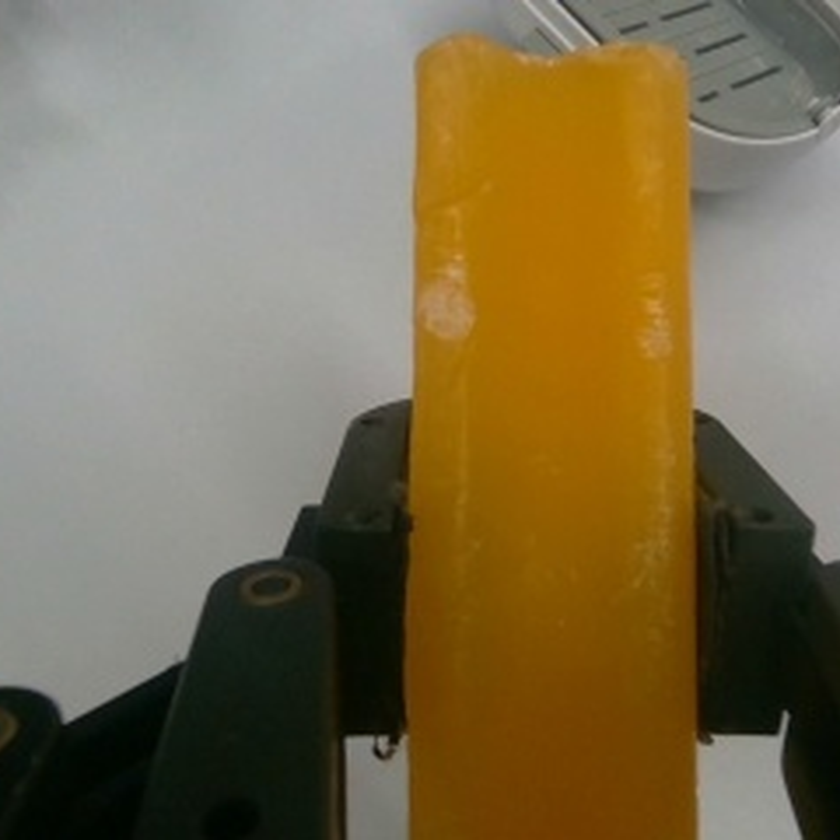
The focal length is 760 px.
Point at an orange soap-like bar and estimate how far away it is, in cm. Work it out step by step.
Location: (551, 659)
Edge pixels: (411, 437), (691, 437)
Span in pixels = 691 - 411 = 280 px
Physical span ~ 3.0 cm
Distance from the camera = focal length * physical span / span in pixels = 760 * 3.0 / 280 = 8.1 cm
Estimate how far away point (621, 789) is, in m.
0.08
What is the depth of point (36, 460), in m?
0.24
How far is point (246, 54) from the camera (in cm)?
28.0
